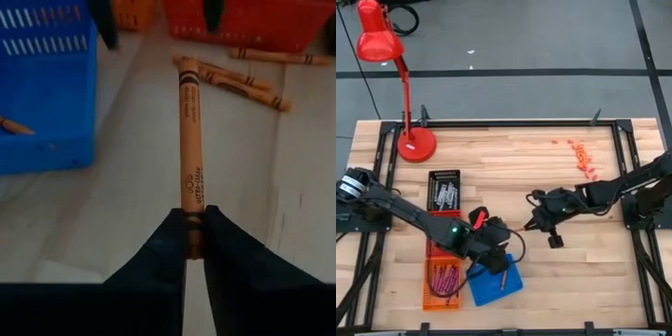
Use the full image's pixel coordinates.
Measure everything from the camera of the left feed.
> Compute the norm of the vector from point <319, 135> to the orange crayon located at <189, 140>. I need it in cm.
Roughly 16.9 cm.
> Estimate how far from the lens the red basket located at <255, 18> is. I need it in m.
Depth: 0.258 m.
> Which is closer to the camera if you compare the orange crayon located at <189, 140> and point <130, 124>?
the orange crayon located at <189, 140>
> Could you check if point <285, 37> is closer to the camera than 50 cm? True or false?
True
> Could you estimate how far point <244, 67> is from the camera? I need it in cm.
27.8 cm.
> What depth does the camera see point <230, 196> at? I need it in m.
0.212 m from the camera.
